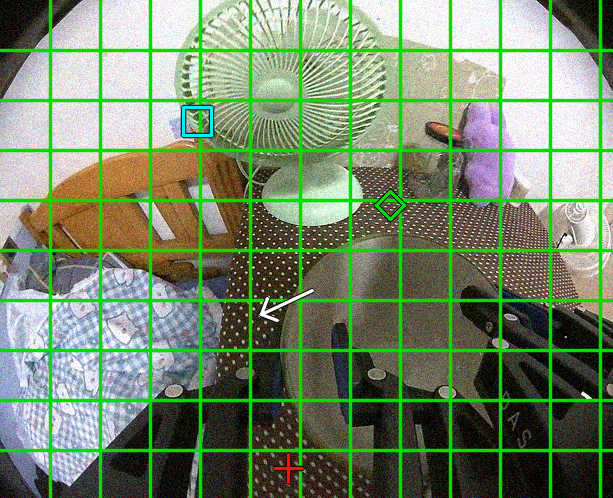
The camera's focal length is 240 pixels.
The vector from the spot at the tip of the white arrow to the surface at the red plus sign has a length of 7.2 inches.
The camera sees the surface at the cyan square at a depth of 7.7 inches.
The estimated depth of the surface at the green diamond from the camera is 14.9 inches.
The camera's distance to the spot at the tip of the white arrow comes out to 10.8 inches.
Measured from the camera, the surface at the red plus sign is 6.8 inches away.
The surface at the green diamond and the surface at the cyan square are 12.6 inches apart.
